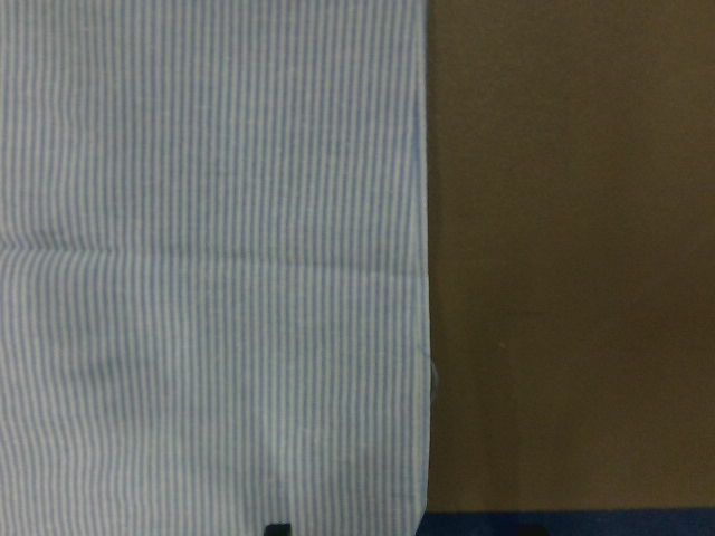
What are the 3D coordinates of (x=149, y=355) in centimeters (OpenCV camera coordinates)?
(-6.0, 2.5, 14.7)

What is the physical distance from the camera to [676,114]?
141 millimetres

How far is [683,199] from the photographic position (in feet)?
0.469

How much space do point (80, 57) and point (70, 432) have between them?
105 millimetres

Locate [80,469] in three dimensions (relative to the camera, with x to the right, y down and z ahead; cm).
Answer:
(-8.2, 6.0, 15.2)

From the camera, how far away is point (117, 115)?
14.0 cm

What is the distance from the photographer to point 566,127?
0.141m

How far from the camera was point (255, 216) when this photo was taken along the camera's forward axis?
14.3 cm

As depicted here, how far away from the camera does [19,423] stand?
0.490 feet

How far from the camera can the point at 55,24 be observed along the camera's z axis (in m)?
0.137

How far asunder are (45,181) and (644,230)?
16.6cm

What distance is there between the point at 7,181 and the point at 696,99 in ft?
0.622

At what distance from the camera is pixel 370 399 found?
0.148 metres

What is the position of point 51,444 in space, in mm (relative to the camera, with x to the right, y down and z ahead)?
(-90, 52, 150)

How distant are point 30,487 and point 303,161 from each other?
125 millimetres

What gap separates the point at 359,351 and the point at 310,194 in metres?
0.046

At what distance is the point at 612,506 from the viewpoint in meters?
0.153

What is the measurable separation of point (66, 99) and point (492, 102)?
0.115m
